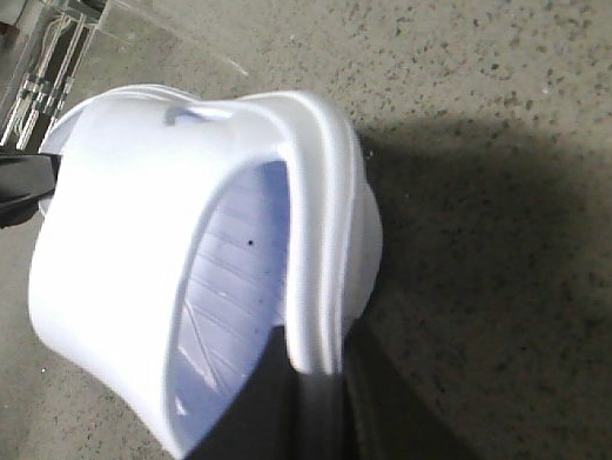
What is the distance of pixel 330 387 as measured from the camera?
3.67 inches

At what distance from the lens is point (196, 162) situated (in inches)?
5.06

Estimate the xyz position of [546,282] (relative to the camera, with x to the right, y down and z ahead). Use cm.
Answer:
(6.9, 1.5, 16.4)

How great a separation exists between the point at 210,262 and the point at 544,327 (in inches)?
3.69

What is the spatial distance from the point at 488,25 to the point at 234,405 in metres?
0.18

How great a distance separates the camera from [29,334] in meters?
0.54

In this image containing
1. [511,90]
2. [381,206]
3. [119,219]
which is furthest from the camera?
[381,206]

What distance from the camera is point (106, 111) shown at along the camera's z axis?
16.8 cm

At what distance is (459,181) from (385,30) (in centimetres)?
9.8

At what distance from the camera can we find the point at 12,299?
62.5 centimetres

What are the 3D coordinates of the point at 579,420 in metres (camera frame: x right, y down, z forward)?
(0.069, 0.048, 0.146)

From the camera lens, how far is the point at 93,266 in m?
0.15

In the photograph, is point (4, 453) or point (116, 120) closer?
point (116, 120)

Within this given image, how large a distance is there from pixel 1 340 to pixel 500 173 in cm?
57.2

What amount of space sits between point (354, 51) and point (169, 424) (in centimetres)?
20.3

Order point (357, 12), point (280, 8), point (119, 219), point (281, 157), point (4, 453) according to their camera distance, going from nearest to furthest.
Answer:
point (281, 157)
point (119, 219)
point (357, 12)
point (280, 8)
point (4, 453)

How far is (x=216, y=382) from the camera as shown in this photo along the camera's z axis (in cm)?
14.4

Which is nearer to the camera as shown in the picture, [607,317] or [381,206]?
[607,317]

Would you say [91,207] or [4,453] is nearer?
[91,207]

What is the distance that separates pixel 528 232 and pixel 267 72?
0.694 feet

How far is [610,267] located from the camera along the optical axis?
0.498 feet

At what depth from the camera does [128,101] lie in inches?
6.71

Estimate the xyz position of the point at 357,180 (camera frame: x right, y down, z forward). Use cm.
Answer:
(1.0, -1.0, 11.0)
